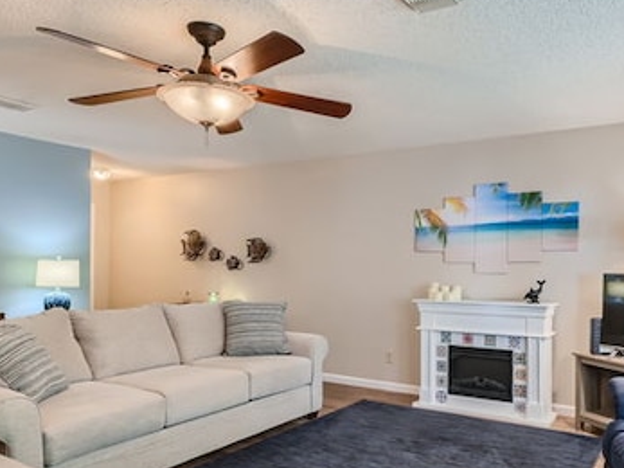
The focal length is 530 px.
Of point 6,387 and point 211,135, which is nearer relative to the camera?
point 6,387

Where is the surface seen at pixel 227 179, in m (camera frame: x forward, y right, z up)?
(6.50, -0.94, 0.62)

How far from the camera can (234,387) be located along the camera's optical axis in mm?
3512

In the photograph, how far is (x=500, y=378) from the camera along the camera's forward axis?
421 cm

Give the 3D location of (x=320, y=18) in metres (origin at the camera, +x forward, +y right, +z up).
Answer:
(2.54, 0.06, 0.98)

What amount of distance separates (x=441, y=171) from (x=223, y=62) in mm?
2860

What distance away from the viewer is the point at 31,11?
2.69 meters

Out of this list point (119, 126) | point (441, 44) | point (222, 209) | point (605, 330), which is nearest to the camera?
point (441, 44)

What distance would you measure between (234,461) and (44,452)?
3.58 feet

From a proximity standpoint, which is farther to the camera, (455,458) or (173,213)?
(173,213)

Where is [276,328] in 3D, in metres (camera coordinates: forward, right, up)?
(4.27, -0.26, -0.76)

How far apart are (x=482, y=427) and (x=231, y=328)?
210 cm

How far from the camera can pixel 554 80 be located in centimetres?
310

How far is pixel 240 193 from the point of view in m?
6.38

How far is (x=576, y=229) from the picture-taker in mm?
4065

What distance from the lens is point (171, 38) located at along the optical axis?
113 inches

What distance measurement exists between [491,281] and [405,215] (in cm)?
107

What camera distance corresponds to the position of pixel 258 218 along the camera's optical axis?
621cm

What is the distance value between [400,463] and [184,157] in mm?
3947

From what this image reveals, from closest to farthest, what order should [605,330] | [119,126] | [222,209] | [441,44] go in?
1. [441,44]
2. [605,330]
3. [119,126]
4. [222,209]

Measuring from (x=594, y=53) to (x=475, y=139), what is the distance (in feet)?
6.50

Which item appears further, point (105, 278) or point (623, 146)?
point (105, 278)

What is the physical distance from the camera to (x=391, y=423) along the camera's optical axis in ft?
12.9
